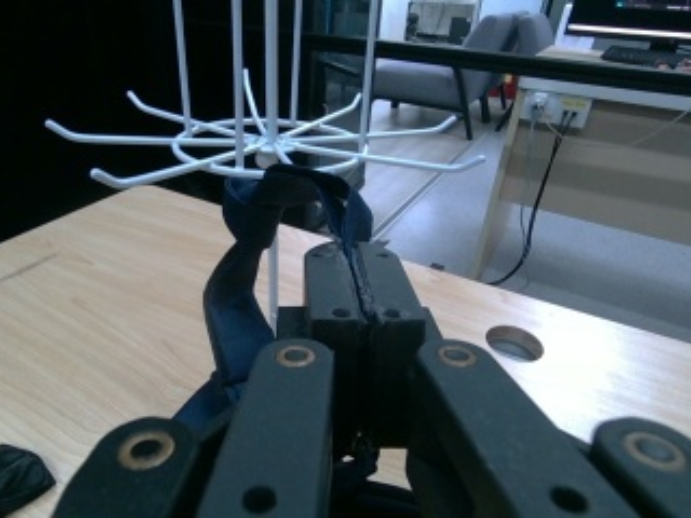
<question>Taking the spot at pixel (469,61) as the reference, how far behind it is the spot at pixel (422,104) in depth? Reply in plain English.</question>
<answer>Roughly 2.14 m farther from the camera.</answer>
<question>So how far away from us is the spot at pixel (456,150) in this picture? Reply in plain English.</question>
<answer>Roughly 2.97 m.</answer>
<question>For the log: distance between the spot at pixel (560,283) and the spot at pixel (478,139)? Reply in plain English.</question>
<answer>It's about 1.67 m.</answer>
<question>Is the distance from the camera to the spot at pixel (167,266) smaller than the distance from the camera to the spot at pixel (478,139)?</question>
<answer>yes</answer>
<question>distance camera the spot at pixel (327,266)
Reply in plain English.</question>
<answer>0.10 m, roughly.</answer>
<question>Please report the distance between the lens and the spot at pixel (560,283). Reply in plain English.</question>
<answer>The spot at pixel (560,283) sits about 1.78 m away.</answer>
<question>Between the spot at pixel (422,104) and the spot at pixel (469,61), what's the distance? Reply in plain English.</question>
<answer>Best guess: 2.24 m.</answer>
